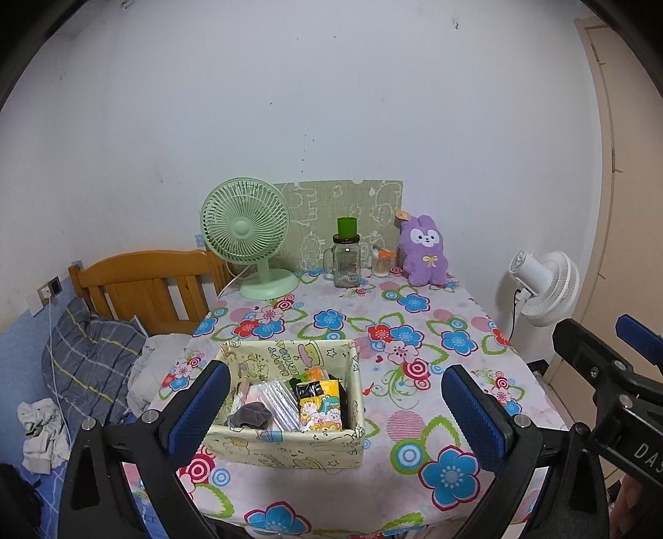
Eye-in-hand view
How do the spot near (381, 265) and the flowered table near (414, 332) compare, which is closer to the camera? Reply in plain English.
Answer:
That would be the flowered table.
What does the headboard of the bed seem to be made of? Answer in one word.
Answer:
Wood
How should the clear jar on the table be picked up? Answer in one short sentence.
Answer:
Grip it gently around the body and keep it upright, as it may be breakable.
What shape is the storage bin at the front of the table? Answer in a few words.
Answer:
Rectangular with an open top
Please compare the pale yellow fabric box near (286, 447) and the green desk fan near (249, 236) and say which is nearer to the camera. Reply in plain English.
Answer:
That's the pale yellow fabric box.
